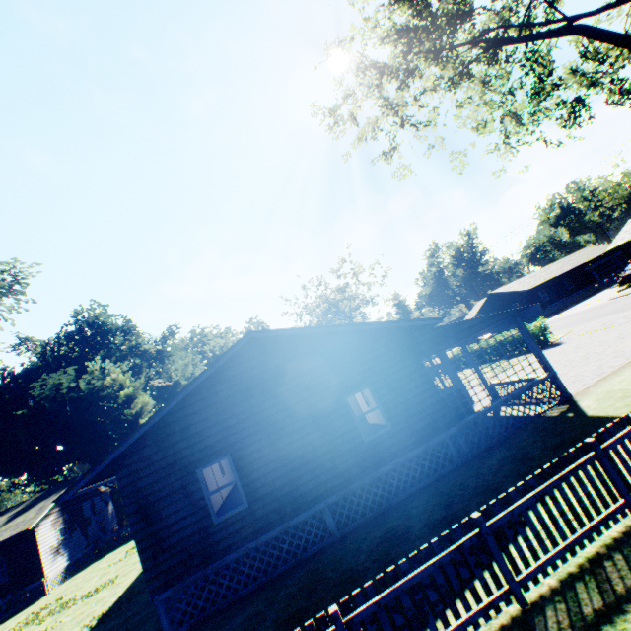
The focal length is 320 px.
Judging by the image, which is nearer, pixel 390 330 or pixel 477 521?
pixel 477 521

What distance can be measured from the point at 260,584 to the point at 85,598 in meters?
13.9

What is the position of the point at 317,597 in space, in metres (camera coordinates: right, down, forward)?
(0.06, 6.31, 7.05)

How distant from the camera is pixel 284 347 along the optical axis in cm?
1084

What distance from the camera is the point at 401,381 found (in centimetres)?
1093

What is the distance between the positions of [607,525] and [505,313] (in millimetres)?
7691

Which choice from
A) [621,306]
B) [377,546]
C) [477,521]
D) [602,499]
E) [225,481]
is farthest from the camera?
[621,306]

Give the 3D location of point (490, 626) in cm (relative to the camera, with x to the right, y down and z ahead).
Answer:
(252, 447, 454)

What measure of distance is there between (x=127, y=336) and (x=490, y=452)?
48710mm

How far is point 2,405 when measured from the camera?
35656mm

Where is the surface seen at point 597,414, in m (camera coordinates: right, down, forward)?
(8.24, 2.89, 9.20)

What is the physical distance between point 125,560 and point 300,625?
20076mm

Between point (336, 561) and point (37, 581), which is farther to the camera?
point (37, 581)

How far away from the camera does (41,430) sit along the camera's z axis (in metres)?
33.9

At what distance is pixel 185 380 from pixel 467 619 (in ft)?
147

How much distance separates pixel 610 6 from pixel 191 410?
1860cm

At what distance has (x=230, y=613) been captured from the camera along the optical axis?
8.13m

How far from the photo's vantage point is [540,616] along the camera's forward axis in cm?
433

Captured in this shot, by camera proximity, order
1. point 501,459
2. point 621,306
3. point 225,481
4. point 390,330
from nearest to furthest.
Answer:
point 501,459 → point 390,330 → point 225,481 → point 621,306

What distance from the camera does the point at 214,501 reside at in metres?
16.4

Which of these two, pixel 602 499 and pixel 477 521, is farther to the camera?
pixel 602 499

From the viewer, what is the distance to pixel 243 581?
8836 millimetres

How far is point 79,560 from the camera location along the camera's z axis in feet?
85.6
